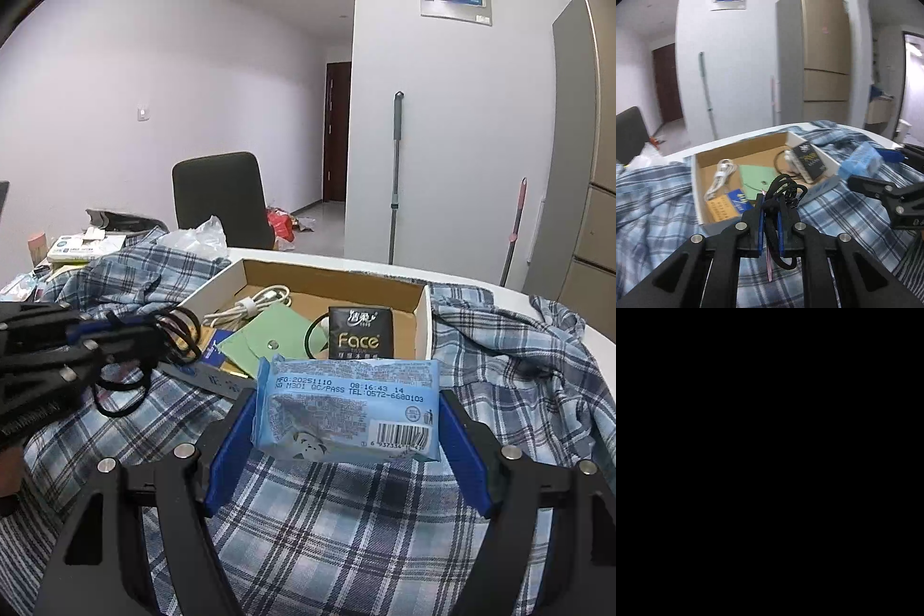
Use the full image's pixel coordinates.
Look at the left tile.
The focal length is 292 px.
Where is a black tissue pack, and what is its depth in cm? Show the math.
Location: (359, 339)
Edge pixels: (328, 333), (393, 331)
Apparent span = √((393 − 328)² + (333 − 331)²) = 65 px
Real span ≈ 4.8 cm
Depth = focal length × real span ÷ apparent span = 292 × 4.8 ÷ 65 = 21.6 cm
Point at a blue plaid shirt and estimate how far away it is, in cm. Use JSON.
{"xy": [511, 359], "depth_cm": 26.2}
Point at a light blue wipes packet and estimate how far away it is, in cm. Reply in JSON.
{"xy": [348, 403], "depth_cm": 10.0}
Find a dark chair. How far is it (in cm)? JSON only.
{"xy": [219, 199], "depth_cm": 97.9}
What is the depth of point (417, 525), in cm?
14.6
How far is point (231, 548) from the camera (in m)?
0.12
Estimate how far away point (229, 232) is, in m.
1.08
